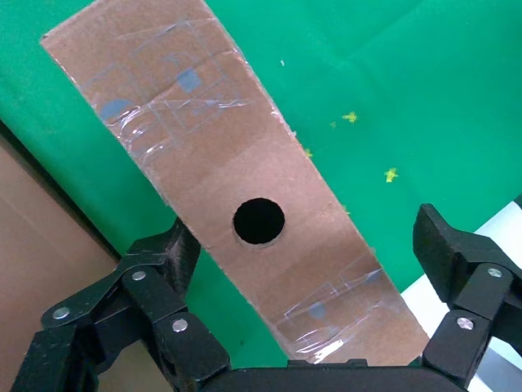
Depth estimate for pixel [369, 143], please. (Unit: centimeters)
39.2 cm

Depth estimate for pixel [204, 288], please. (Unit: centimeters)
39.1 cm

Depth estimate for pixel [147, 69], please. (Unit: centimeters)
12.1 cm

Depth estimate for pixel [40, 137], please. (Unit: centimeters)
33.2 cm

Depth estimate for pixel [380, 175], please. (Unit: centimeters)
40.1 cm

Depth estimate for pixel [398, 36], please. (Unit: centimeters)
37.6 cm

